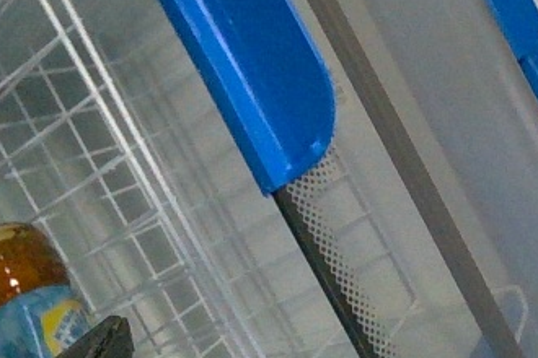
1. Distance between end-effector fingertips and the drink at (20, 329)? (Unit: m)
0.329
2. Up-down offset from the TCP line to the blue handle at (250, 67), per the wrist camera? (Unit: m) Count down as positive.
-0.003
3. Along the approach axis, how far is the blue handle at (250, 67) ahead of the jaws? (Unit: m)
0.120
4. How far left or right of the fingertips is the blue handle at (250, 67)? (Unit: m) Count right as positive.
-0.036
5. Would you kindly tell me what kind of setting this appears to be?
A chest freezer or cooler
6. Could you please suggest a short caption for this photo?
Inside a glass-topped chest with wire baskets
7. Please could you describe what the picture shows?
A tilted close-up view through clear sliding panels with blue plastic handles shows white wire baskets, with an amber-brown bottle bearing a blue and yellow label at the lower left.
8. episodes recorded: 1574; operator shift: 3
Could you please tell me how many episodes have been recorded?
1574 episodes
